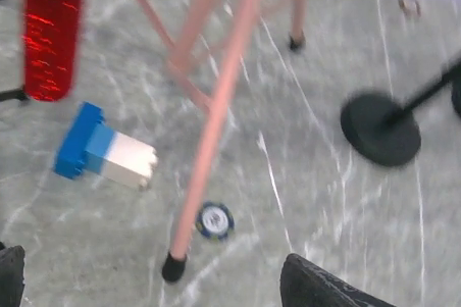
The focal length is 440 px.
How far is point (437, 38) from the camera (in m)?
0.673
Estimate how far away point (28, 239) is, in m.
0.372
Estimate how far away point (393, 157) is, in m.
0.521
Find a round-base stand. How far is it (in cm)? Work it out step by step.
Position in the image: (388, 144)
Endpoints: (347, 102), (413, 158)
Span in pixels = √((413 − 347)² + (158 − 102)²) = 87 px
Actual span ≈ 10.5 cm
Distance = focal length × actual span / span in pixels = 440 × 10.5 / 87 = 53.1 cm
